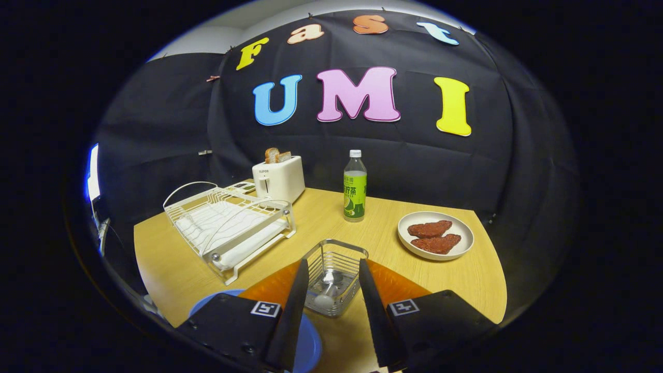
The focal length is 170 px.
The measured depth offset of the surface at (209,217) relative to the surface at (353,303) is 22 centimetres.
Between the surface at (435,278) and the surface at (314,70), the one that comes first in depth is the surface at (435,278).
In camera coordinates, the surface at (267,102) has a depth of 70 centimetres.
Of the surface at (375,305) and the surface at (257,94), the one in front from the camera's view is the surface at (375,305).
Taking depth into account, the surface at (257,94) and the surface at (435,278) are 110 centimetres apart.
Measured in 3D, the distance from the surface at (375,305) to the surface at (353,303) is 17 centimetres.
